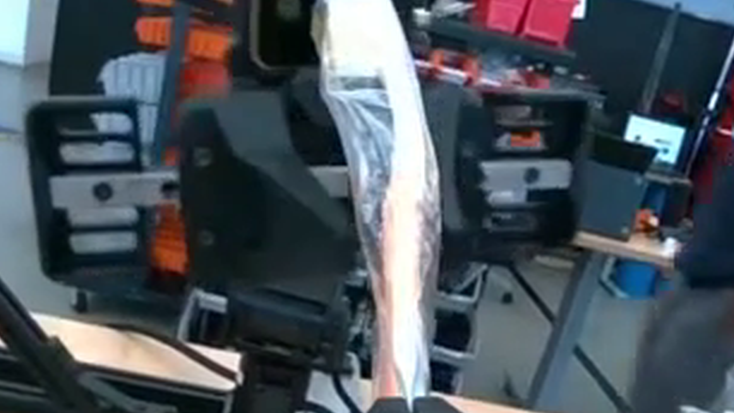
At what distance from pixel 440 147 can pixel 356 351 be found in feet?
1.206

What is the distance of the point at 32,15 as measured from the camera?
4.772m

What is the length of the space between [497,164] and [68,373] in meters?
0.394

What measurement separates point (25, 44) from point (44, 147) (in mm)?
5086

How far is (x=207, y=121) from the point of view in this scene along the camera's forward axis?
0.223m

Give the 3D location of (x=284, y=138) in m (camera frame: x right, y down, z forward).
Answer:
(-0.024, -0.019, 0.221)

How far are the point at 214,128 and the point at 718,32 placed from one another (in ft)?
16.565

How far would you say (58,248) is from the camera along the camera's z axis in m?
0.241

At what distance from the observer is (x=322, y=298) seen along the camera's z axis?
0.534 meters

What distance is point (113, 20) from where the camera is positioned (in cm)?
388.1

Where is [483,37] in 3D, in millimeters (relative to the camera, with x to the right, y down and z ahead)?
(295, -427, 2061)

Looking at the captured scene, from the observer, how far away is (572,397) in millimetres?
2851

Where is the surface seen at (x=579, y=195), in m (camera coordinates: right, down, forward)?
(0.075, -0.003, 0.280)

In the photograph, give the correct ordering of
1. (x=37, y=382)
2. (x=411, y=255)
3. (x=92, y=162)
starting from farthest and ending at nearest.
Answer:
(x=37, y=382) > (x=92, y=162) > (x=411, y=255)

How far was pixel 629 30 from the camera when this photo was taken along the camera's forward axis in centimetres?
473.9

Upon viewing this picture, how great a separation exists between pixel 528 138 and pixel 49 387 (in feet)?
1.361

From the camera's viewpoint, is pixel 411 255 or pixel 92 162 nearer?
pixel 411 255

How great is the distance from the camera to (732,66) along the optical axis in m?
4.687

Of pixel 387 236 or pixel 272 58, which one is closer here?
pixel 387 236

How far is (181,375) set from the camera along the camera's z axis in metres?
0.633

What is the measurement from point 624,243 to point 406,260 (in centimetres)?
209.6

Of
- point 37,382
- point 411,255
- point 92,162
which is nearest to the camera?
point 411,255

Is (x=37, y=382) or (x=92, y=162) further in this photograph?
(x=37, y=382)
